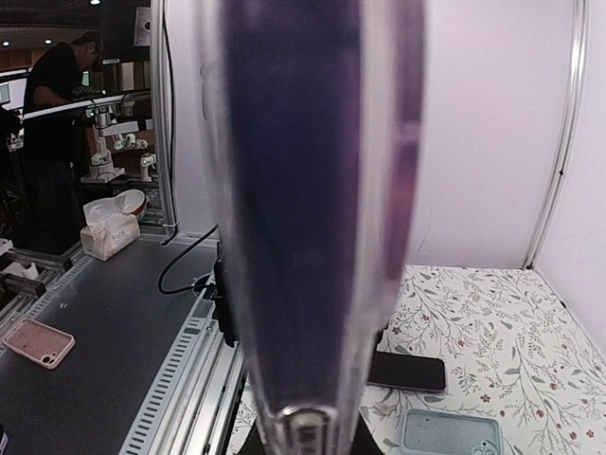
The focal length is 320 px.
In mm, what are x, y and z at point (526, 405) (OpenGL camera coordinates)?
(358, -289, -377)

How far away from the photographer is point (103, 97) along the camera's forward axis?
26.24 inches

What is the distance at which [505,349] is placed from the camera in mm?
493

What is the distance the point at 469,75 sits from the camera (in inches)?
24.14

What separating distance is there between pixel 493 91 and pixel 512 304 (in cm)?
49.3

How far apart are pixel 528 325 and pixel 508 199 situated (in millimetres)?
343

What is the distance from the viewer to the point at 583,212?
57.5 cm

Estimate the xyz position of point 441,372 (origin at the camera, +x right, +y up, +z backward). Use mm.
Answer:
(221, -236, -451)

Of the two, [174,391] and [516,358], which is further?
[516,358]

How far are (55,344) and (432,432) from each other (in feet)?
2.084

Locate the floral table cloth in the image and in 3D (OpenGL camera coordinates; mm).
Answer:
[511,322], at (433, -203, -558)

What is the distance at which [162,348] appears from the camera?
484mm

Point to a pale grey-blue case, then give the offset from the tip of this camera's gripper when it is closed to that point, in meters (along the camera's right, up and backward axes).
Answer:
(450, 434), offset (0.201, -0.238, -0.258)

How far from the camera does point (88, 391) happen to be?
376 mm

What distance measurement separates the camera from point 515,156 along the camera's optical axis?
2.238 ft

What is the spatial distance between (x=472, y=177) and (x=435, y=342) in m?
0.424

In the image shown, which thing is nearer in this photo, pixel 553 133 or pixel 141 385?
pixel 141 385

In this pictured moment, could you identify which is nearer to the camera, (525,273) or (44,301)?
(44,301)

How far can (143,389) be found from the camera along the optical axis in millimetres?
404
